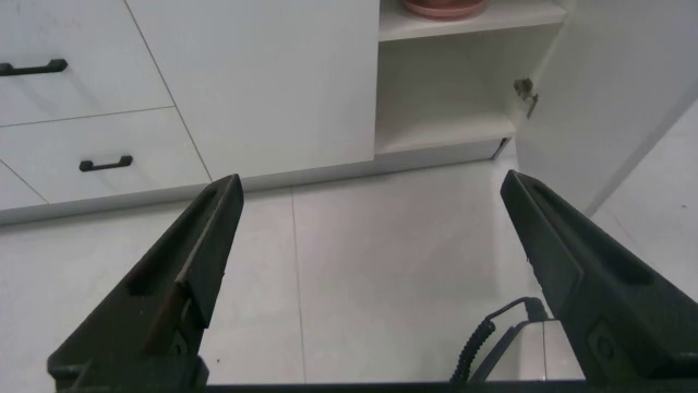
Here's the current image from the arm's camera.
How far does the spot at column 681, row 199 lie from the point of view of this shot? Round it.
0.93 metres
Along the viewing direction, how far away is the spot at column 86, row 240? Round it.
0.85 metres
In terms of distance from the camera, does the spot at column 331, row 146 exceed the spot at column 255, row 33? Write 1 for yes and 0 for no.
1
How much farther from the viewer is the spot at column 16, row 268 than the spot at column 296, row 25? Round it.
0.23 metres
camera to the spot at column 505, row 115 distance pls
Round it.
0.86 metres
